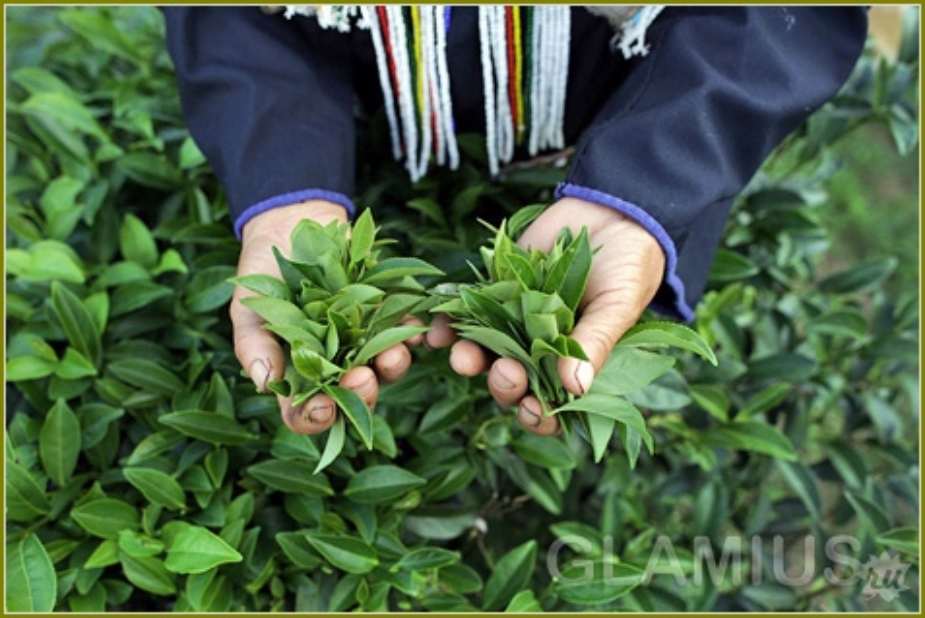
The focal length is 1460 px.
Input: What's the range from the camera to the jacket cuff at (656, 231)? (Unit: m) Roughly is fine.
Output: 0.95 m
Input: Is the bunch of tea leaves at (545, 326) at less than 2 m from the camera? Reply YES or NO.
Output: YES
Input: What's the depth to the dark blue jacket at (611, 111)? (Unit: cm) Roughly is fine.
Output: 103 cm
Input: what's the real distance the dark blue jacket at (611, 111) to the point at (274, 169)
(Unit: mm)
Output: 241 mm
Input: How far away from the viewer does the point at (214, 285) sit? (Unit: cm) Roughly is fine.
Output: 107 cm
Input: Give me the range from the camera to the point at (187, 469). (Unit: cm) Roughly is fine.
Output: 101 cm
